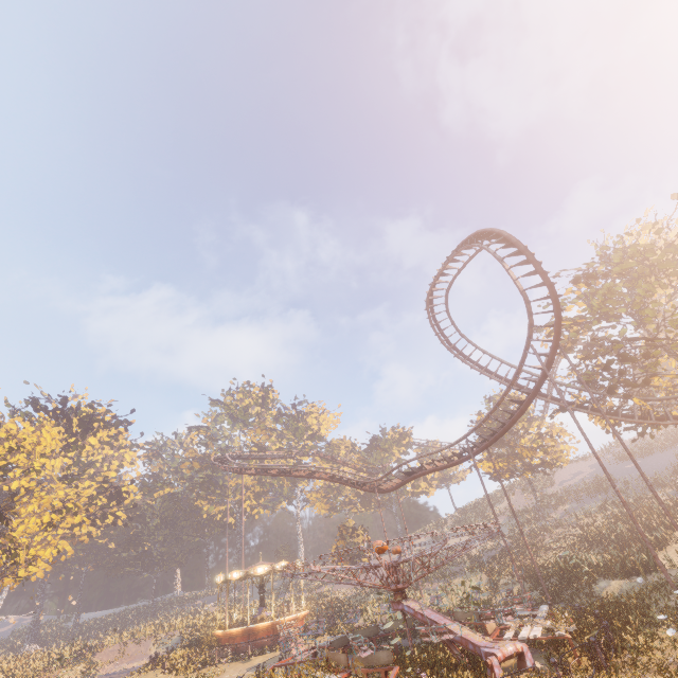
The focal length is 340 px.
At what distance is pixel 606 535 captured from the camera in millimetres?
27188

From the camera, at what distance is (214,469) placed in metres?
64.0

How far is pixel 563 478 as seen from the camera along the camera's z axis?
59500mm

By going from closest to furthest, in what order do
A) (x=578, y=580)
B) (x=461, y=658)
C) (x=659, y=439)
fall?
1. (x=461, y=658)
2. (x=578, y=580)
3. (x=659, y=439)

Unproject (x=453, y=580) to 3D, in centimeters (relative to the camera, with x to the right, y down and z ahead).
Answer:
(1097, 2299, 3234)

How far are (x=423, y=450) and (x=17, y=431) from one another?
217ft

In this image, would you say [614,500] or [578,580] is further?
[614,500]

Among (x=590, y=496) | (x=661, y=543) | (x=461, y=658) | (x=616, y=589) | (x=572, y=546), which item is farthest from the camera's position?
(x=590, y=496)

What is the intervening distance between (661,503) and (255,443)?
205ft

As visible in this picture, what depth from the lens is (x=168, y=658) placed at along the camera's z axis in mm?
24812

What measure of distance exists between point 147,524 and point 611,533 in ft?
224

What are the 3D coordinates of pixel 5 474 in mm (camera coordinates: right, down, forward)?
(-28133, 11405, 28625)

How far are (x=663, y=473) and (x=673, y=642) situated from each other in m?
40.5

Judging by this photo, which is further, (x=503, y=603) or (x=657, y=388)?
(x=657, y=388)

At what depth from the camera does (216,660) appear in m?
21.3

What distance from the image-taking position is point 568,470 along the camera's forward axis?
63.0 meters

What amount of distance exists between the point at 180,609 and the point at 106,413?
3669cm

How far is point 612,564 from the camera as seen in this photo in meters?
20.2

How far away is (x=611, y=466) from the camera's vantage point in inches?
2146

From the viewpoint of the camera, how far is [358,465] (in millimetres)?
59750

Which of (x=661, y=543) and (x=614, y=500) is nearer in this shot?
(x=661, y=543)

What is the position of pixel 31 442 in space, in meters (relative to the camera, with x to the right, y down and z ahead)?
(-27.15, 9.11, 29.91)

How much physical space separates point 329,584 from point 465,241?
170ft
